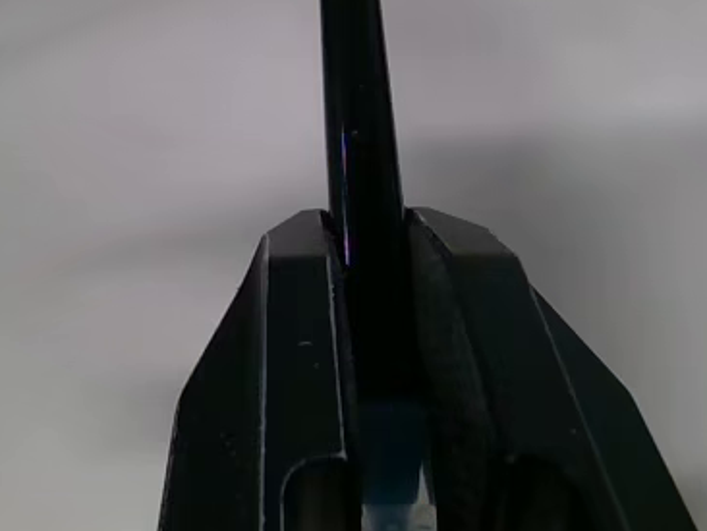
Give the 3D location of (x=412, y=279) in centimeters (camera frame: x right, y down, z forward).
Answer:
(0.7, 0.1, 9.0)

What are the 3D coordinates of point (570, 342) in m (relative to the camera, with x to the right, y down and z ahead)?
(0.019, 0.007, 0.072)

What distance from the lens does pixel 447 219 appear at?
0.093 m

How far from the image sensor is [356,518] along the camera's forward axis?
0.066 m

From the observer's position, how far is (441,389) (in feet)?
0.251

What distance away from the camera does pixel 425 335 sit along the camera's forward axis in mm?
83

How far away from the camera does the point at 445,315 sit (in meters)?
0.076

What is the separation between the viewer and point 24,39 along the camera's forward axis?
18.4cm

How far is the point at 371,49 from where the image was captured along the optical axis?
10.3 centimetres

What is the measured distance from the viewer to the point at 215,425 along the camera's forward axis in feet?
0.210

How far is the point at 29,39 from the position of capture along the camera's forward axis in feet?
0.603

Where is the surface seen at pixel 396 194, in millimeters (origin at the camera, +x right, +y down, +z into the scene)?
(5, -9, 96)
